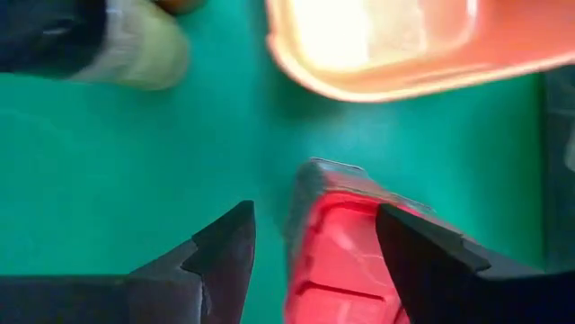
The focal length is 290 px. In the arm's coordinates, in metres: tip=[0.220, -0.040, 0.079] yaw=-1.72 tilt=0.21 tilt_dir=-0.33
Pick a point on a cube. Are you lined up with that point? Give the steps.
Cube: at (346, 243)
Going straight down, the gripper lands at: (320, 213)
Gap right in the image ≈ 0.010 m
Gap up in the image ≈ -0.012 m
Image right, in the arm's axes = (cos(yaw), sin(yaw)) = (cos(-1.72), sin(-1.72)) = (-0.149, -0.989)
Image up, in the arm's axes = (-sin(yaw), cos(yaw)) = (0.989, -0.149)
Move = gap right × image right + gap up × image up = 0.010 × (-0.149, -0.989) + (-0.012) × (0.989, -0.149) = (-0.013, -0.008) m
Goal = tip + move = (0.220, -0.040) + (-0.013, -0.008) = (0.207, -0.048) m
Length of the move = √((-0.013)² + (-0.008)²) = 0.015 m
Lined up (within 0.02 m)? 0.015 < 0.02, so yes
